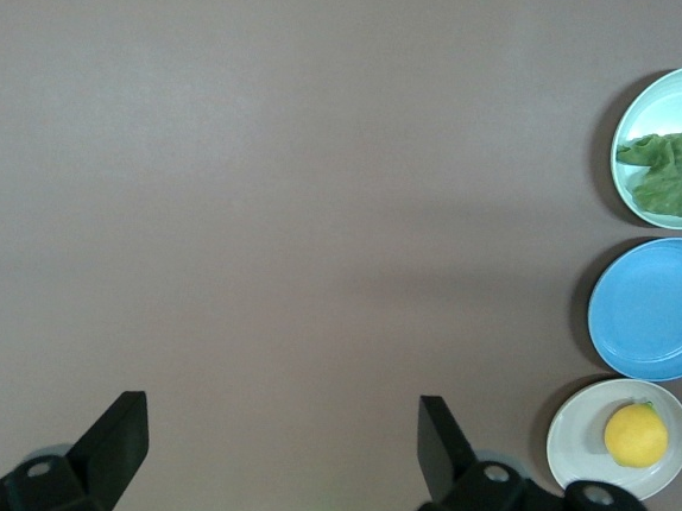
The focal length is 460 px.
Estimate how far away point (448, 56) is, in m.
0.56
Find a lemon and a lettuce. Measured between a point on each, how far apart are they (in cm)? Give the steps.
Lemon: at (636, 435), depth ≈ 60.0 cm
Lettuce: at (664, 172), depth ≈ 56.6 cm
Offset in the image plane ≈ 34.0 cm
Depth offset = 60.0 - 56.6 = 3.4 cm
Distance = √(offset in the image plane² + depth offset²) = √(34.0² + 3.4²) = 34.2 cm
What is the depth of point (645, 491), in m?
0.65
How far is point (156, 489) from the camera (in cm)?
68.1
